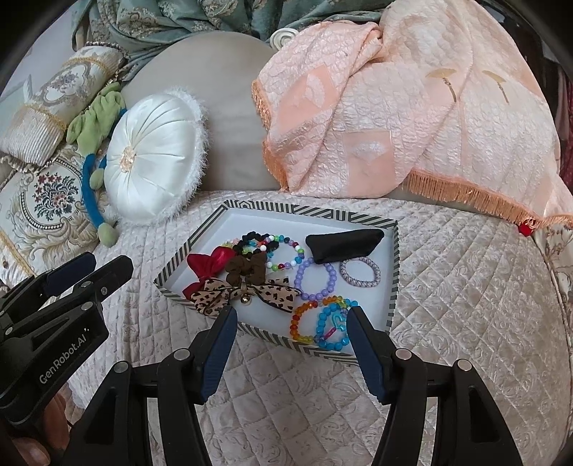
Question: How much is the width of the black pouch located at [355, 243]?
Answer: About 1.6 inches.

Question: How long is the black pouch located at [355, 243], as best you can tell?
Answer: Maybe 4.0 inches.

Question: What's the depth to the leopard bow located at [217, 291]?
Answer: About 11.0 inches.

